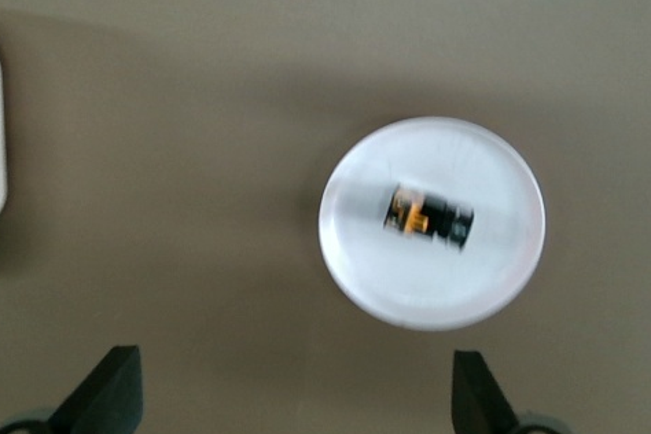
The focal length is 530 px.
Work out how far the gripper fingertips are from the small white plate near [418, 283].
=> 32.3 centimetres
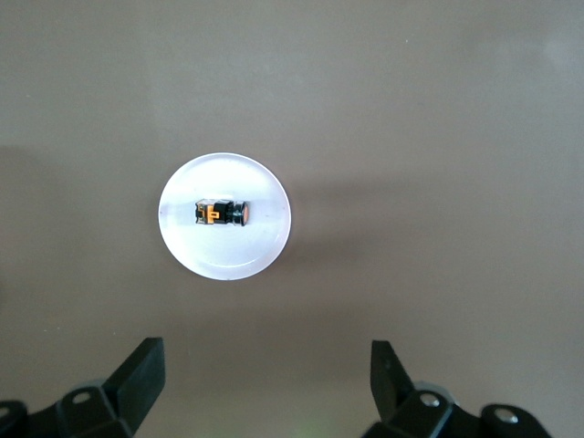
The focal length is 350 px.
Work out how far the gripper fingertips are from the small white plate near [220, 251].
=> 37.5 centimetres
